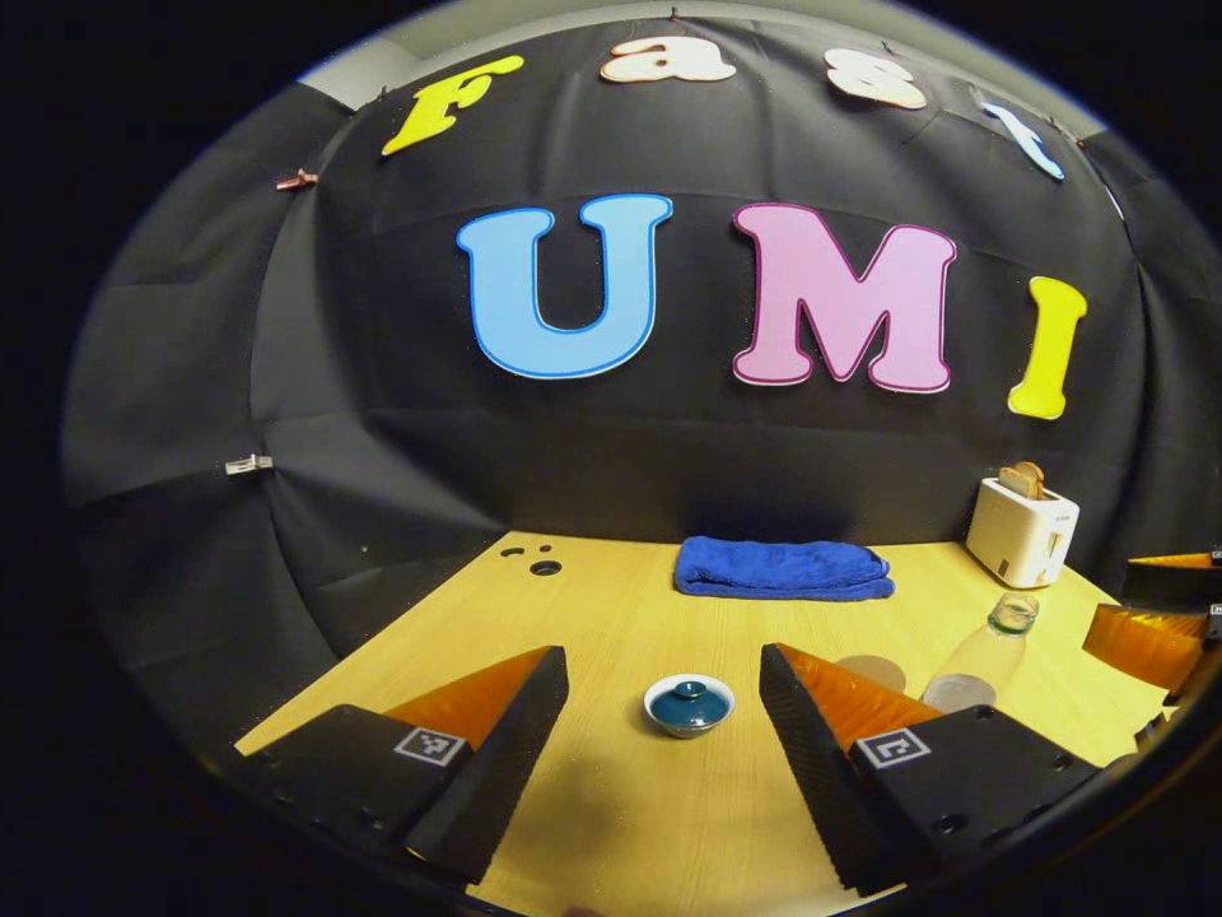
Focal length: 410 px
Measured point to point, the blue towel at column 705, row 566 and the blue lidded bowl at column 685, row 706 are 349 mm apart.
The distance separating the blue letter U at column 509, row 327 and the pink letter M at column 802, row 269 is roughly 450 mm.
